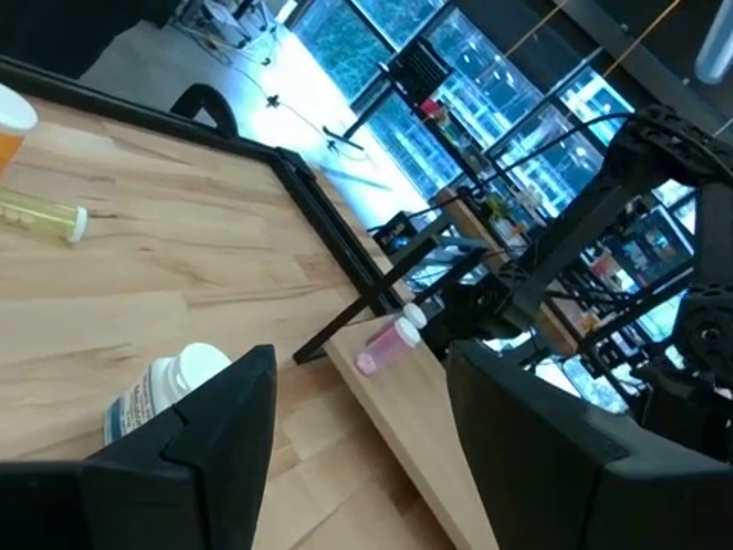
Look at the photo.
[INFO] hand lateral shift for the small yellow-green vial at (48, 219): Left 20.4 cm
[INFO] jaw tips to the small yellow-green vial at (48, 219) forward along the gripper's axis: 24.9 cm
[INFO] the white bottle at (180, 373) depth along approach from the gripper tips: 12.8 cm
[INFO] gripper aim correction toward the white bottle at (180, 373): Left 8.1 cm, then down 7.8 cm
